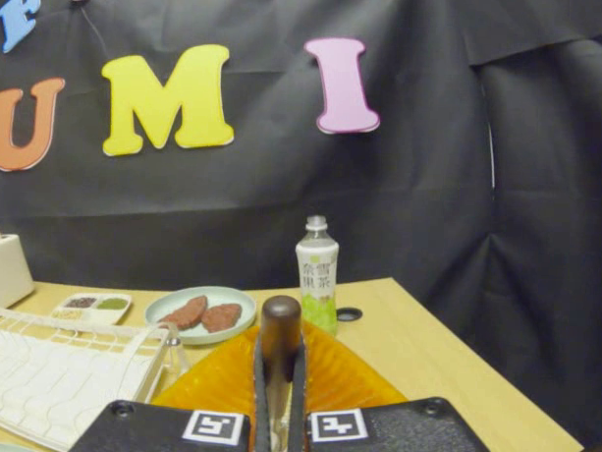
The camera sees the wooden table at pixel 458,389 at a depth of 0.30 meters.
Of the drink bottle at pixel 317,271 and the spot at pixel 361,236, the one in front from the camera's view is the drink bottle at pixel 317,271.
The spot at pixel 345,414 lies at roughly 0.07 meters from the camera.
